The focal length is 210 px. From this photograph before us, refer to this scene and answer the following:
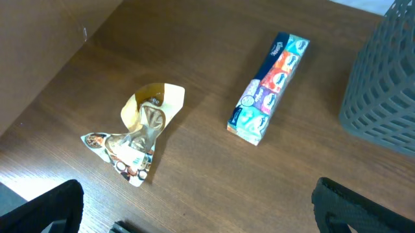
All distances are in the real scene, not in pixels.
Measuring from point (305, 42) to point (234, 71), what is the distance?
0.168m

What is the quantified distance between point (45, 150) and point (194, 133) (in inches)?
13.02

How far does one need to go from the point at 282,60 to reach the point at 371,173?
11.24 inches

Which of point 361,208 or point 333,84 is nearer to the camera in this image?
point 361,208

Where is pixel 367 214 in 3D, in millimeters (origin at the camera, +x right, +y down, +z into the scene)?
(51, 31, 66)

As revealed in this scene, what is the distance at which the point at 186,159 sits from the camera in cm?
43.9

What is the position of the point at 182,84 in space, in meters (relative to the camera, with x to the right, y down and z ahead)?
(-0.061, -0.079, 0.507)

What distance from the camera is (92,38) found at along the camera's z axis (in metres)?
0.576

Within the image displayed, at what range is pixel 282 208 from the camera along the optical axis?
39.6 cm

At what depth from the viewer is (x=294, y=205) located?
39.6 cm

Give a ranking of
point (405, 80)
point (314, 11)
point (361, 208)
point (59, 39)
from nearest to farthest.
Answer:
point (361, 208)
point (405, 80)
point (59, 39)
point (314, 11)

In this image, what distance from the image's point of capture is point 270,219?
0.390m

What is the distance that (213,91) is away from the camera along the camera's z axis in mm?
496

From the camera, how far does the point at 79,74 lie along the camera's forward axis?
53.2 cm

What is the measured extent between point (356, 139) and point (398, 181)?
102 millimetres

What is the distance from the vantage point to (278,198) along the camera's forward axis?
403 millimetres

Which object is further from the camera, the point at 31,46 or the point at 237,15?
the point at 237,15
